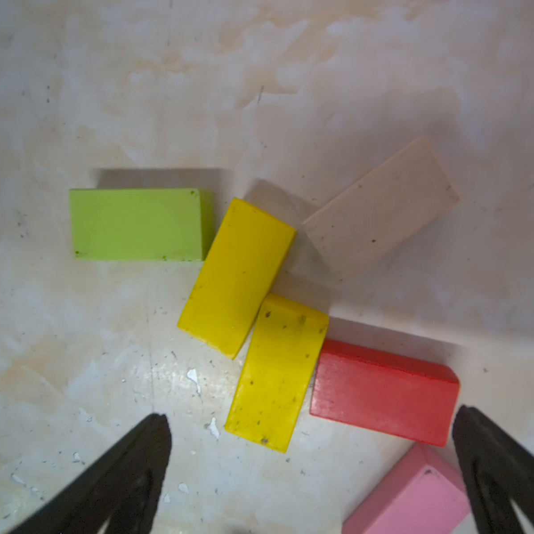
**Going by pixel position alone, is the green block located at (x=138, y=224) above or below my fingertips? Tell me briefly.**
The green block located at (x=138, y=224) appears above the fingertips in the photo.

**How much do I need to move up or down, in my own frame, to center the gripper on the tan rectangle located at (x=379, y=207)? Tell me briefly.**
That's 4.8 cm up, gripper frame.

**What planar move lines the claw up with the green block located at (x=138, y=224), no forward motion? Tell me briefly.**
7.7 cm to the left and 4.1 cm up, roughly.

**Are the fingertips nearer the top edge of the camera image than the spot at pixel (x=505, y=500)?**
Yes.

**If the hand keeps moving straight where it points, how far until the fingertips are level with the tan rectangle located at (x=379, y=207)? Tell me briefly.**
Looks like 6.1 cm.

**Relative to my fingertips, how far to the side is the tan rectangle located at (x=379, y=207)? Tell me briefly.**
2.8 cm to the right or so.

